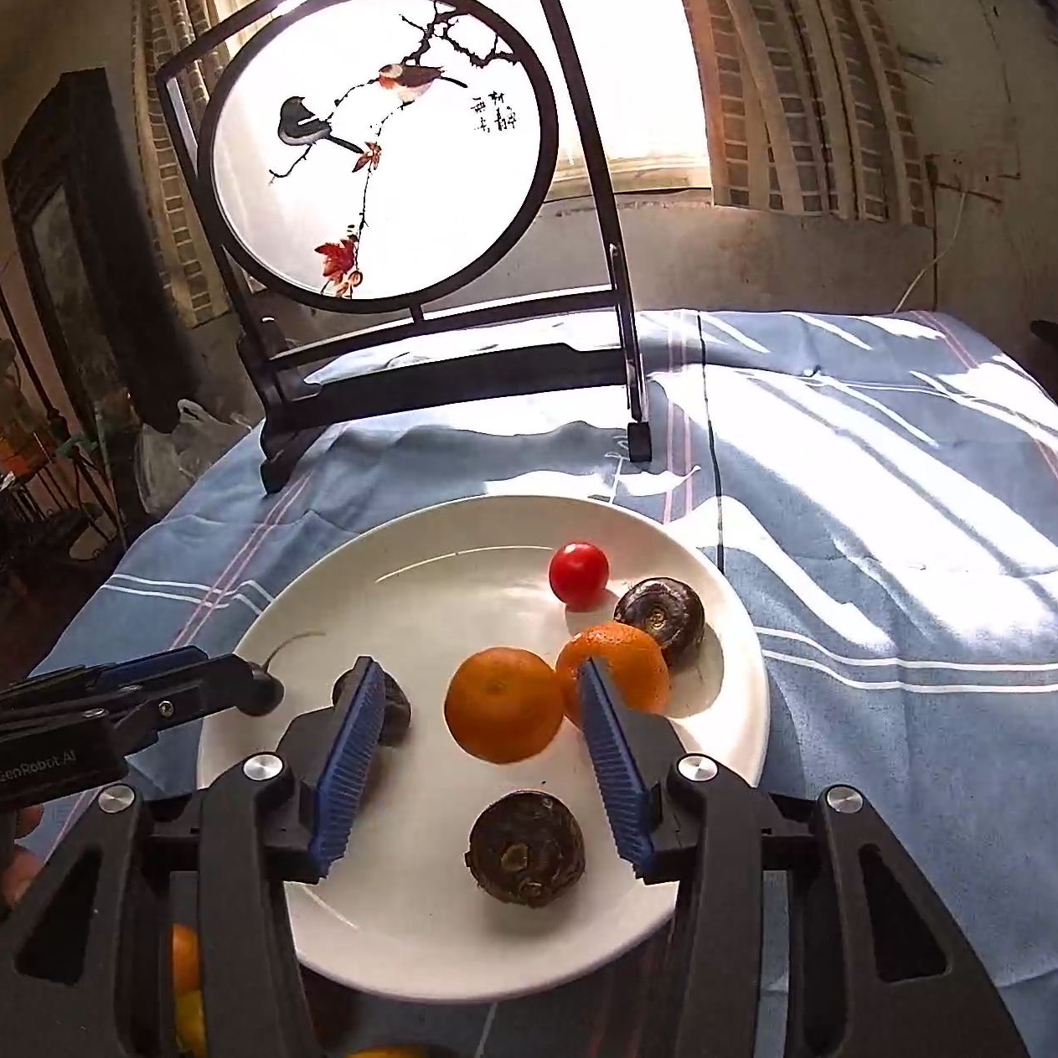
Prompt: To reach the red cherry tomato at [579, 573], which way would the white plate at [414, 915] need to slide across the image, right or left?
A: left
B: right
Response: B

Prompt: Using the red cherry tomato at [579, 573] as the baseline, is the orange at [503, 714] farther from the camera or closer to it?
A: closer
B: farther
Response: A

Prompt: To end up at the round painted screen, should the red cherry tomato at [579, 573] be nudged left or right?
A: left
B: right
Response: A

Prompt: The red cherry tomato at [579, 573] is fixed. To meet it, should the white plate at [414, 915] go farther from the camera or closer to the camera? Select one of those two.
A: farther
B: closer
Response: A

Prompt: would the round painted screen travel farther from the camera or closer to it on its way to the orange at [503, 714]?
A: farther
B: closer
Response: B

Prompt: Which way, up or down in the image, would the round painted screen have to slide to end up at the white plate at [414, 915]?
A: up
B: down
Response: B

